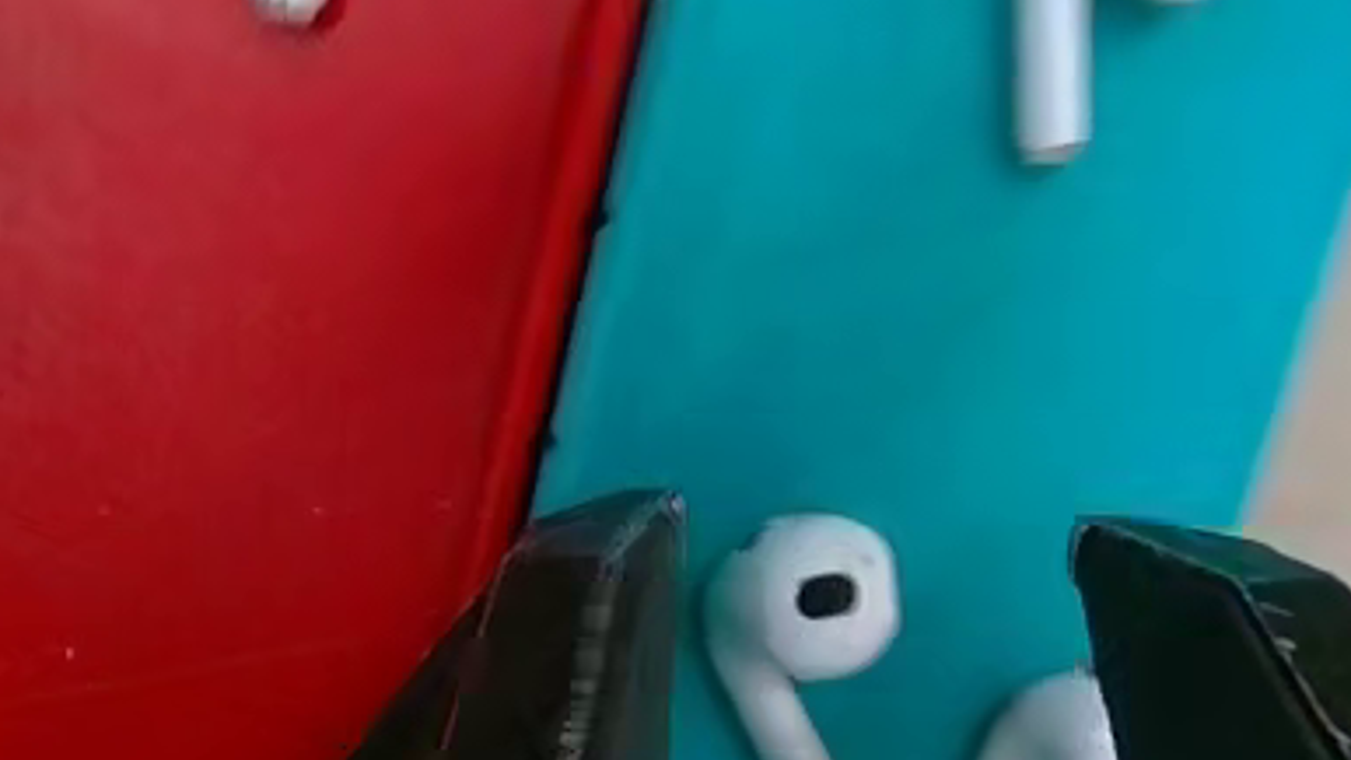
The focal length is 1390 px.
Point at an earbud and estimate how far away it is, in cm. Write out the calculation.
Location: (799, 611)
Opposite edges: (753, 742), (837, 519)
Apparent size = sqrt((837 - 753)**2 + (742 - 519)**2) = 238 px
True size ~ 2.2 cm
Depth = focal length * true size / apparent size = 1390 * 2.2 / 238 = 12.8 cm
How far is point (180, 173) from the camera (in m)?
0.107
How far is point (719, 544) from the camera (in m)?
0.122
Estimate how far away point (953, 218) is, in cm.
11.9
